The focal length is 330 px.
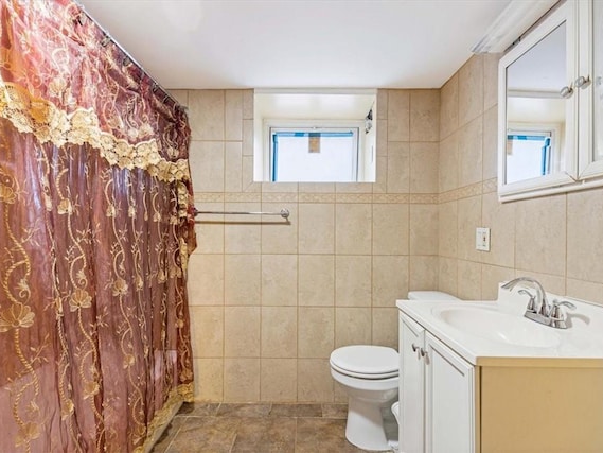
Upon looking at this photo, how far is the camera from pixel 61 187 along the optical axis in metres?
1.09

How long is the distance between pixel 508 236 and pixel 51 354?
5.93ft

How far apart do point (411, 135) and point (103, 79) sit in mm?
1797

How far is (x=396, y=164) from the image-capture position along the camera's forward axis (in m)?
2.24

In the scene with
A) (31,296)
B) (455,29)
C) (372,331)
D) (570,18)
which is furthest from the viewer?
(372,331)

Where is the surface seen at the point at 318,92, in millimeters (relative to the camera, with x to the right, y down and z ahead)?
(113, -896, 2221)

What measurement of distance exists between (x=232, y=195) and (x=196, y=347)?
106 cm

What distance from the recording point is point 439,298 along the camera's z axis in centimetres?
197

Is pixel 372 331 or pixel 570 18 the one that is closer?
pixel 570 18

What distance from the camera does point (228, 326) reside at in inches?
87.8

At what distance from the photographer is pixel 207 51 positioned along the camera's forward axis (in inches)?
69.8

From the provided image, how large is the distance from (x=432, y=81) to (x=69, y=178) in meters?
2.06

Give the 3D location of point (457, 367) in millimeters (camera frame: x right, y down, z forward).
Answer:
(434, 393, 927)

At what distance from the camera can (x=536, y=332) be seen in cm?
114

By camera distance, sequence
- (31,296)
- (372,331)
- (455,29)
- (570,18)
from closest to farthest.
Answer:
(31,296) < (570,18) < (455,29) < (372,331)

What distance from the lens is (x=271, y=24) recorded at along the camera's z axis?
154 centimetres

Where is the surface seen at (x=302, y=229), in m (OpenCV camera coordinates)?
(0.01, 0.02, 2.24)

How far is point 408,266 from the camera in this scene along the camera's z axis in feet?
7.31

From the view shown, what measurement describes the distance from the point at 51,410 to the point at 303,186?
168 centimetres

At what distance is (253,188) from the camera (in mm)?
2240

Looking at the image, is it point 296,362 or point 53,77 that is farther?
point 296,362

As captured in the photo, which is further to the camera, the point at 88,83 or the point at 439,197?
the point at 439,197

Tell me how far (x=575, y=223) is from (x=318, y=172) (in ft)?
5.74
